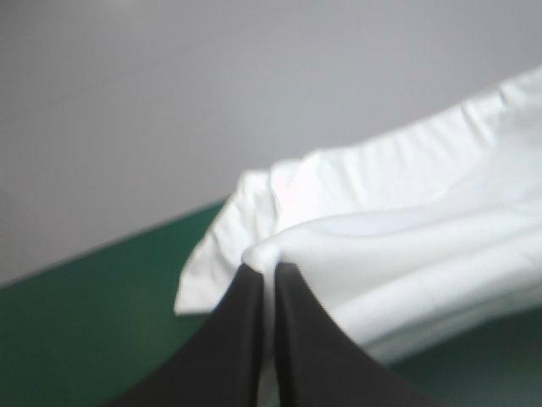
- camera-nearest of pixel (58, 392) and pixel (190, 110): pixel (58, 392)
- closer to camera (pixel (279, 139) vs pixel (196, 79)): pixel (279, 139)
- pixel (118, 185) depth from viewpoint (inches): 22.6
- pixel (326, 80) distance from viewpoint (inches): 23.3
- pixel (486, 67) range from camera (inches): 20.9
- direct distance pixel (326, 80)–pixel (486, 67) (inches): 7.9
